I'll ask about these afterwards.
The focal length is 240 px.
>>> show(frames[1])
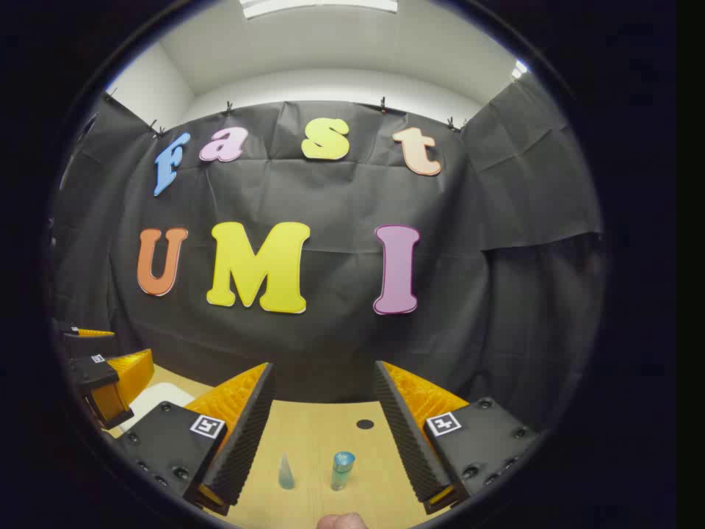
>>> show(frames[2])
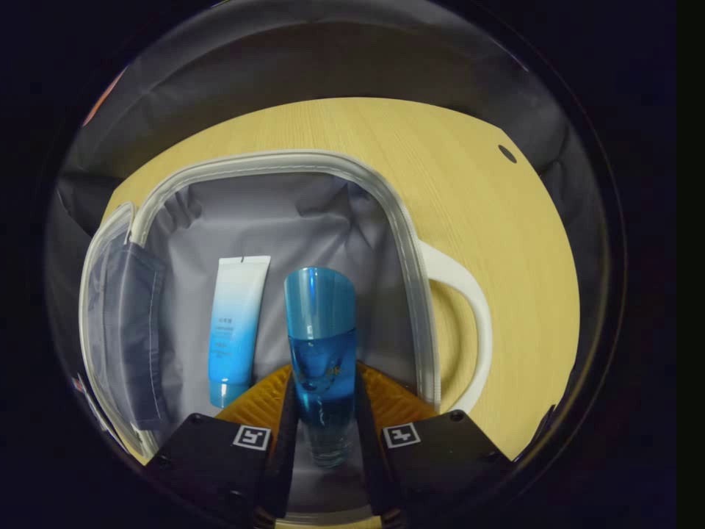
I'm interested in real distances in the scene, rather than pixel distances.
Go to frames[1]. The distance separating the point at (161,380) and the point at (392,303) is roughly 0.94 meters.
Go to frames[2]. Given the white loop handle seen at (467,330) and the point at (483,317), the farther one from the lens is the white loop handle seen at (467,330).
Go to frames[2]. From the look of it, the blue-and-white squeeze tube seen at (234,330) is 0.15 meters from the camera.
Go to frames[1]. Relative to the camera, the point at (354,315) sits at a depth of 0.70 meters.
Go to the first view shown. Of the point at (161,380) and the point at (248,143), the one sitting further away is the point at (248,143).
